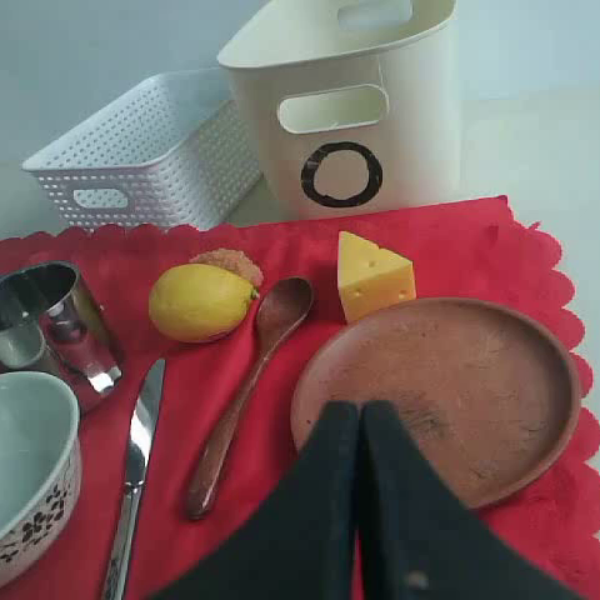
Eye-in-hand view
Euclidean distance to the plate seen at <459, 389> from fingertips = 220 mm
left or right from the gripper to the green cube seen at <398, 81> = not in view
